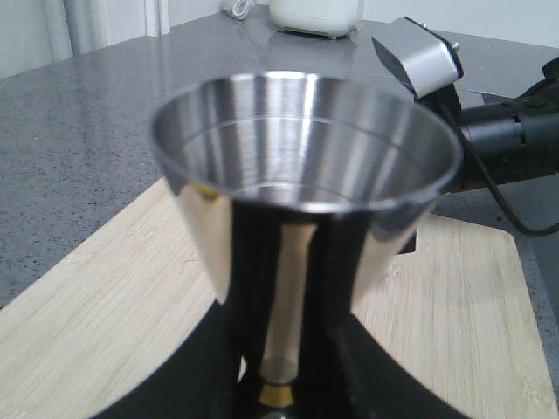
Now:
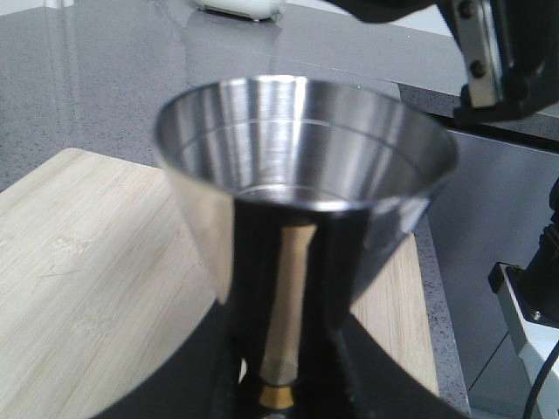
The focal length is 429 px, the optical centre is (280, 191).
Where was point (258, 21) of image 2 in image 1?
[335, 38]
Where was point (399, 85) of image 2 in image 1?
[483, 94]
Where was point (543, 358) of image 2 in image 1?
out of view
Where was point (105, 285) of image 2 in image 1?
hidden
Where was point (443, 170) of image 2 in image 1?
on the gripper
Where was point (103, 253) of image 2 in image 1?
hidden
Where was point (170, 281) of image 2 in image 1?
hidden
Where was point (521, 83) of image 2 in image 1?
moved
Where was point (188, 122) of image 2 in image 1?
moved
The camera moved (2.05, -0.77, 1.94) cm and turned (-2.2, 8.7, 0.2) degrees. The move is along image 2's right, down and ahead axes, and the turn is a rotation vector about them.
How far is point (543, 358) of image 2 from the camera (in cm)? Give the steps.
In image 1: out of view, so can't triangulate
Depth by eye ≈ 40.2 cm
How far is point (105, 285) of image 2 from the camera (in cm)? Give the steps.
In image 1: hidden, so can't triangulate
Depth by eye ≈ 23.1 cm
